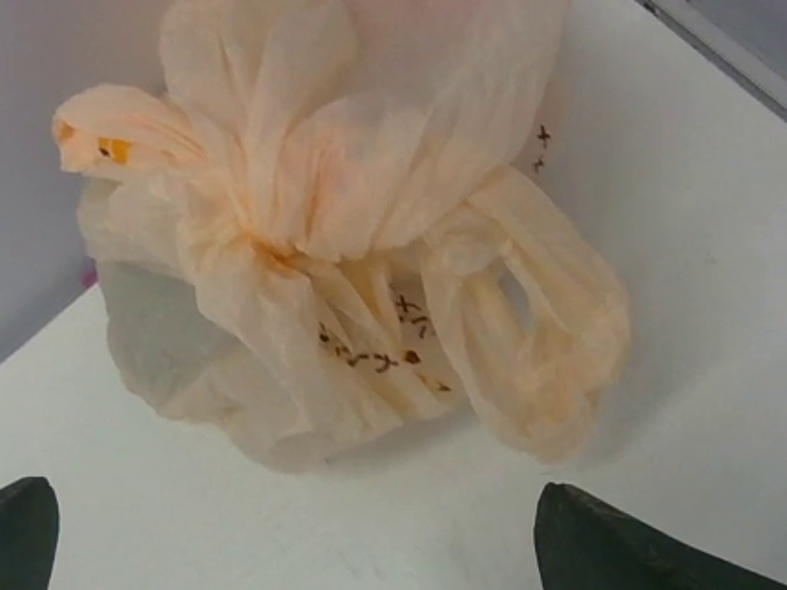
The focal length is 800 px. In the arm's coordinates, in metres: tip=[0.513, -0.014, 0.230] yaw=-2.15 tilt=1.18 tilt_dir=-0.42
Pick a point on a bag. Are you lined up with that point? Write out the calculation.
Bag: pixel (318, 223)
Spot straight below the gripper: (478, 572)
Offset right in the image ≈ -0.017 m
Offset up in the image ≈ 0.094 m
Image right, in the arm's axes = (cos(yaw), sin(yaw)) = (cos(-2.15), sin(-2.15)) = (-0.547, -0.837)
Image up, in the arm's axes = (-sin(yaw), cos(yaw)) = (0.837, -0.547)
Move = offset right × image right + offset up × image up = -0.017 × (-0.547, -0.837) + 0.094 × (0.837, -0.547) = (0.088, -0.037) m
Target = tip + move = (0.513, -0.014) + (0.088, -0.037) = (0.601, -0.051) m
Distance to move = √(0.088² + (-0.037)²) = 0.095 m
Lined up (within 0.02 m)? 0.095 ≥ 0.02, so no
